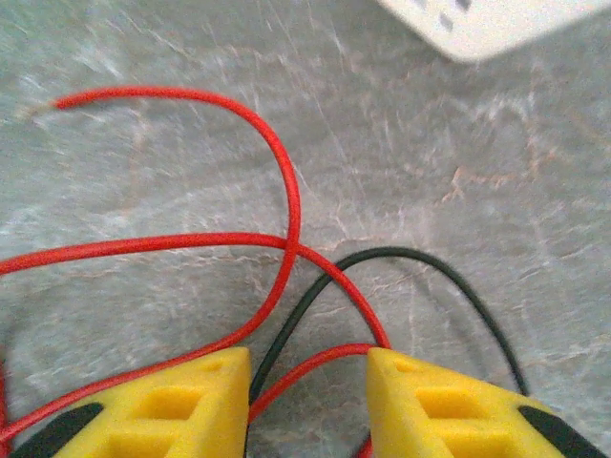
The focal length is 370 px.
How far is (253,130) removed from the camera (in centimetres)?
12.3

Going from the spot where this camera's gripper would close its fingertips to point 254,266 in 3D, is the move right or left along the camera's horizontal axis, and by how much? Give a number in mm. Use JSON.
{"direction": "left", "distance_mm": 18}

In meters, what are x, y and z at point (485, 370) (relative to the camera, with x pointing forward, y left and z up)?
(0.123, -0.058, -0.048)

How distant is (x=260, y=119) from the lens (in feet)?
0.404

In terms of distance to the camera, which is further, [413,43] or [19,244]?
[413,43]

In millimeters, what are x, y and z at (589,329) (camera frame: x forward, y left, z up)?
(129, -98, -36)

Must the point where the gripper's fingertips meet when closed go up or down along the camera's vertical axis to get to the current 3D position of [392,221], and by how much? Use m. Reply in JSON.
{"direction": "up", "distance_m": 0.037}

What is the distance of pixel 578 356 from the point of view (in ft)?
0.417

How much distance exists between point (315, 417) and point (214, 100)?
10.6 cm

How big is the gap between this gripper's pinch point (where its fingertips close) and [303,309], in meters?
0.025

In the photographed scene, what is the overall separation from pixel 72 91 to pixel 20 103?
1.5 cm

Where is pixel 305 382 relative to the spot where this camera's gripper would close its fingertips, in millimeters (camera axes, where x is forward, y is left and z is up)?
(22, 2, -13)

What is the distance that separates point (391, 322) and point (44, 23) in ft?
0.486

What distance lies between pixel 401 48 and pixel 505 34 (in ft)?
0.135

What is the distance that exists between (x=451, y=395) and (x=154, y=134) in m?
0.110

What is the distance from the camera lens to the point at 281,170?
12.2 cm

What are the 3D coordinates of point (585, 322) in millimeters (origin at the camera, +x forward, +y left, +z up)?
(129, -97, -34)

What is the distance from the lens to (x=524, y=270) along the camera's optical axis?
0.129 metres

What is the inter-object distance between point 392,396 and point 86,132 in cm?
11.6

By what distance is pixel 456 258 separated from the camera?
0.414 ft

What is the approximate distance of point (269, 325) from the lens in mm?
116

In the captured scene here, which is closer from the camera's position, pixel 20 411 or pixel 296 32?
pixel 20 411

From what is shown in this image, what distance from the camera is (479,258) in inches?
5.01

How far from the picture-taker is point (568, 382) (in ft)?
0.412
